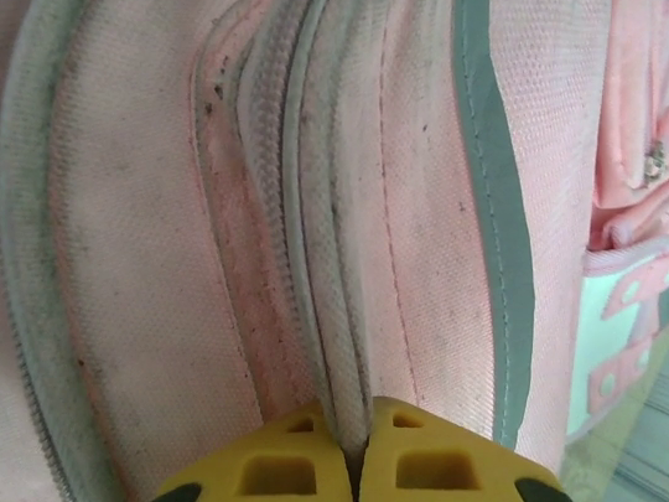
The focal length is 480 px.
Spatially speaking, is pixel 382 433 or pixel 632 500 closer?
pixel 382 433

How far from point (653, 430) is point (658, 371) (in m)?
0.087

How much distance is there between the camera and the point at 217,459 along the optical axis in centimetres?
7.1

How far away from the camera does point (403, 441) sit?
7.4cm

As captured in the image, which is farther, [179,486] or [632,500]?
[632,500]

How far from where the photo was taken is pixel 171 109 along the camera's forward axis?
0.089m

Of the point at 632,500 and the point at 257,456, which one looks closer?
the point at 257,456

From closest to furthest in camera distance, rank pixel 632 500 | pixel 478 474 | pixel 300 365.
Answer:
pixel 478 474 → pixel 300 365 → pixel 632 500

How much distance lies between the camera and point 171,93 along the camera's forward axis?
89mm

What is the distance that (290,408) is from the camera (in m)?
0.093

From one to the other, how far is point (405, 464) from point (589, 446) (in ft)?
1.873

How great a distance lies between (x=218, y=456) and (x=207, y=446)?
30 mm

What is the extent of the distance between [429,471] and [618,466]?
2.445ft

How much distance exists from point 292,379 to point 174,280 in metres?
0.029

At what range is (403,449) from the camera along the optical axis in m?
0.072

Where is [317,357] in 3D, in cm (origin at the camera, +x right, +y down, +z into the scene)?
(-0.3, 1.7, 7.7)

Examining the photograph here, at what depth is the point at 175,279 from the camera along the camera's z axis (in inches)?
3.62

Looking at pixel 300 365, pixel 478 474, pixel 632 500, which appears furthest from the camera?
pixel 632 500

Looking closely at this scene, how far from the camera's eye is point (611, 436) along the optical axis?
1.884ft

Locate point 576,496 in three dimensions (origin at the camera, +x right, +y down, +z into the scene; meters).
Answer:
(0.284, 0.287, 0.555)

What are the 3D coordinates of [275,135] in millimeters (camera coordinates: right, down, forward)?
(-9, -17, 72)

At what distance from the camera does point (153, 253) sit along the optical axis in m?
0.091

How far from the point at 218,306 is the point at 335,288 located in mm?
30
